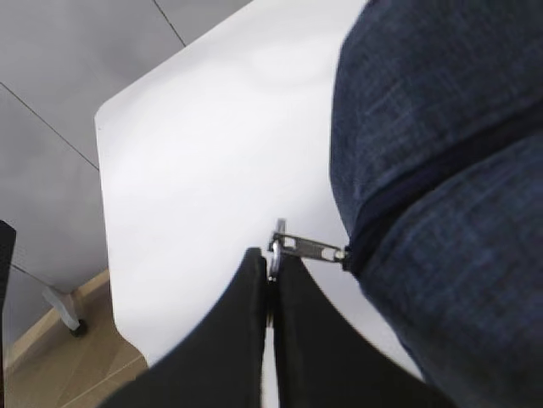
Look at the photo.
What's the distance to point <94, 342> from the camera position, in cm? around 128.8 cm
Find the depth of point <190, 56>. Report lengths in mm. around 620 mm
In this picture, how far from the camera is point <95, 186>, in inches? around 48.0 in
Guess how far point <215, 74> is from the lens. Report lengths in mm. around 549 mm
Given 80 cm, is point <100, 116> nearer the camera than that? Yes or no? yes
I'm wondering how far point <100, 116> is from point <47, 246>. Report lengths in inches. around 32.7 in
